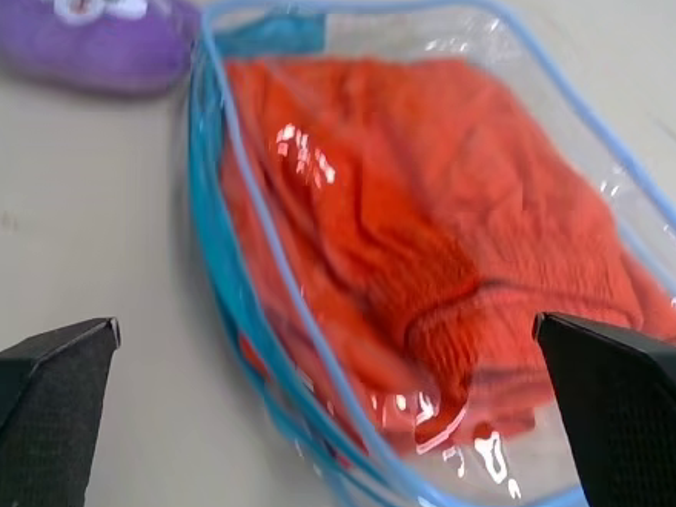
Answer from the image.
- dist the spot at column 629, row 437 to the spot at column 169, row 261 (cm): 19
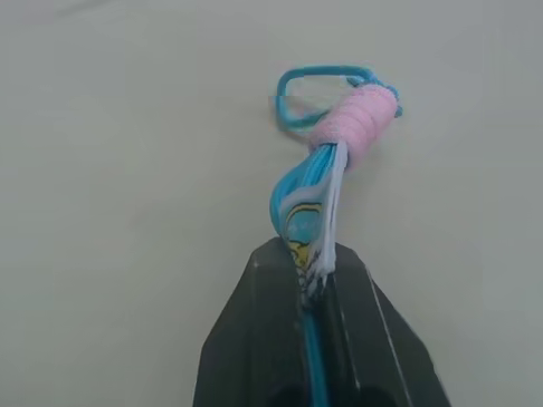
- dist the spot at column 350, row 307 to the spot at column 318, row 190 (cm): 3
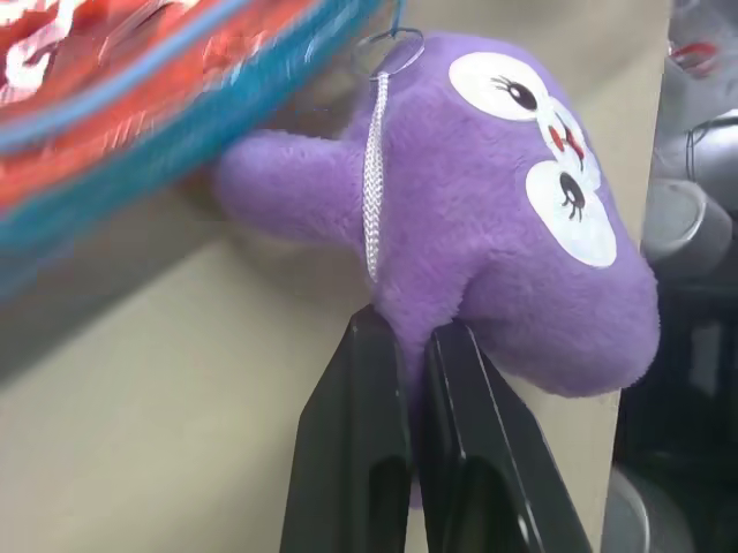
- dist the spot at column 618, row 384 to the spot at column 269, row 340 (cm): 9
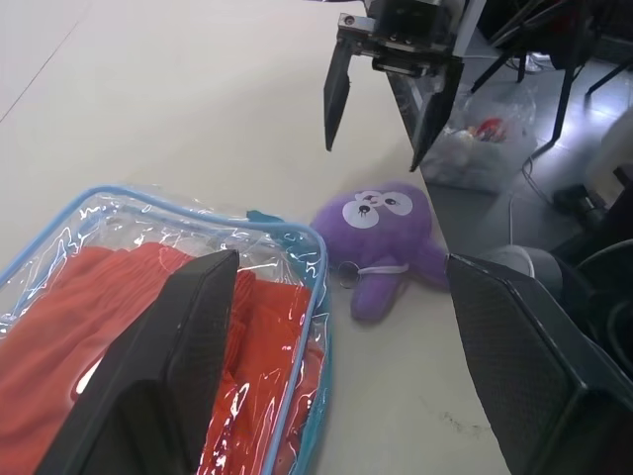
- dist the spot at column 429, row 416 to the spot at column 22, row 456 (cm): 21
